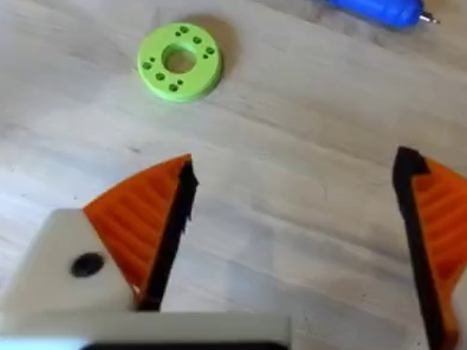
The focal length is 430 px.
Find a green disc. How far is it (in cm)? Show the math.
Location: (177, 39)
Opposite edges: (138, 62), (221, 62)
Size in pixels = 221 - 138 = 83 px
Actual size ≈ 8.9 cm
Depth = focal length * actual size / size in pixels = 430 * 8.9 / 83 = 46.1 cm
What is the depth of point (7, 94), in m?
0.47
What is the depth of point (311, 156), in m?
0.47
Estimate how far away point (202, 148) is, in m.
0.47
